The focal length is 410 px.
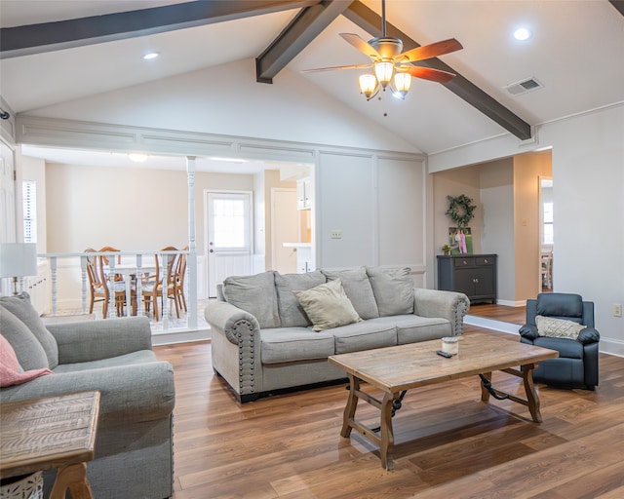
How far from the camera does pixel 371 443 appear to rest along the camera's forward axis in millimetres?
2459

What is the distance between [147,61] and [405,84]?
8.63 feet

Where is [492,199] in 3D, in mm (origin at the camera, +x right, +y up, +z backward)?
(3181, 883, -7191)

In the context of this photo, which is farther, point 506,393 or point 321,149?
point 321,149

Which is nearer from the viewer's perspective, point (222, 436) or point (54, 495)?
point (54, 495)

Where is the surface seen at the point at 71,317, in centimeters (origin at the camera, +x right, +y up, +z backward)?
(-206, -58, -350)

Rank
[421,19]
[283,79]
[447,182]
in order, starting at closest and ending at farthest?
[421,19]
[283,79]
[447,182]

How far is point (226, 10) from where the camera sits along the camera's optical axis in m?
3.32

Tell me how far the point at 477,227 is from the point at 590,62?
3887 millimetres

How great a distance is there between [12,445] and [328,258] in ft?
15.6

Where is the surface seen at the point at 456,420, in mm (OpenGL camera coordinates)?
(973, -1150, -2748)

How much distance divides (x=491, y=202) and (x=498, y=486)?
602 centimetres

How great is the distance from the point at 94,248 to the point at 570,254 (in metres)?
7.67

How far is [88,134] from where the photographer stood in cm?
449

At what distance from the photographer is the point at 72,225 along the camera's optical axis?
753cm

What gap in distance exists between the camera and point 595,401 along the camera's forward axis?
3055 mm

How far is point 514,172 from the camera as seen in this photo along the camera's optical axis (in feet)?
22.2

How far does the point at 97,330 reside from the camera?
2676 mm

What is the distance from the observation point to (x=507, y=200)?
6.92 metres

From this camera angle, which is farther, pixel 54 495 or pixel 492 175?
pixel 492 175

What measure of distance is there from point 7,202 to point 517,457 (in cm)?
452

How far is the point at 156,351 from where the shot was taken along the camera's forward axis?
462 centimetres

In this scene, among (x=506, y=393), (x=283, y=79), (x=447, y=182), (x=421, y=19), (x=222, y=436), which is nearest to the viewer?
(x=222, y=436)
